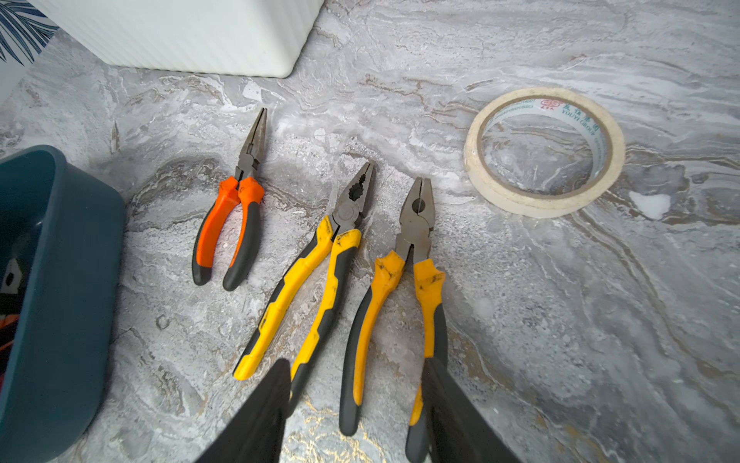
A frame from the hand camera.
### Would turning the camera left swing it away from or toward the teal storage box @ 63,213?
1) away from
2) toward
2)

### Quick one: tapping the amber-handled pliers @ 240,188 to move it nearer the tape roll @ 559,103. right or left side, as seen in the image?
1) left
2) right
1)

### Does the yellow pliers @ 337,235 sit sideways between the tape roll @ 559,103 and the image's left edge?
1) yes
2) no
1)

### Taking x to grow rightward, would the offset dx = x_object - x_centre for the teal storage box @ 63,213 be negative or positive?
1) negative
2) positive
1)

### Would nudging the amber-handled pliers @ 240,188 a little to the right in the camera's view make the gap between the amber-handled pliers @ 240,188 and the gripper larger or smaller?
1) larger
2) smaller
2)

